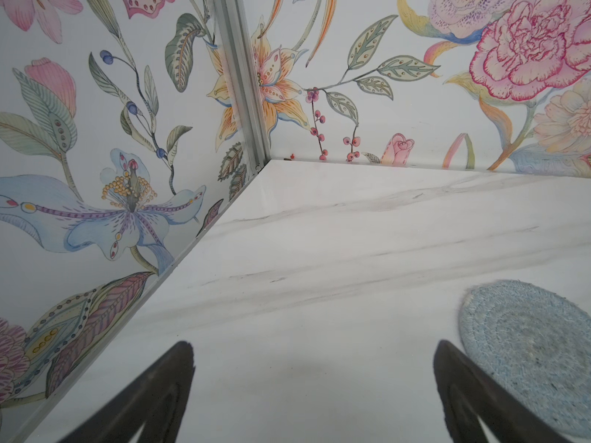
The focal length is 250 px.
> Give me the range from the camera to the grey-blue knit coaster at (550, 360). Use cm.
~17 cm
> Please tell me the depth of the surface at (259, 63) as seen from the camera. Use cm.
~45 cm
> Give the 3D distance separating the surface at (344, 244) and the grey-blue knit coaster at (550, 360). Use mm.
~189 mm
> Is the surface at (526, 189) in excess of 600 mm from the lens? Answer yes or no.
no
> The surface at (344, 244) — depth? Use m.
~0.29 m
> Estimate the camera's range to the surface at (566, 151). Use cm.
~36 cm
